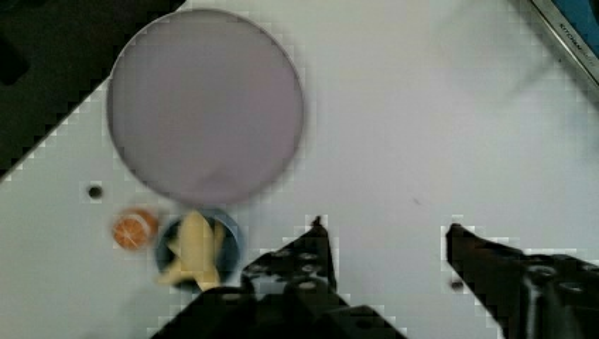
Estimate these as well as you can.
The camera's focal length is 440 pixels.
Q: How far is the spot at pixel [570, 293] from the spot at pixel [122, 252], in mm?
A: 492 mm
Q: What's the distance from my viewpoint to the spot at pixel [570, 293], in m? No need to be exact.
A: 0.11 m
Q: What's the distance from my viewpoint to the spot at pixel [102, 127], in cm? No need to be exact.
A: 52 cm
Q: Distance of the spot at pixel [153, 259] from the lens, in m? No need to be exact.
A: 0.51 m
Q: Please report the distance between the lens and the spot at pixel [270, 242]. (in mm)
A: 513 mm
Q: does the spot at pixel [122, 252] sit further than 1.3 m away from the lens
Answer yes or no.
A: no
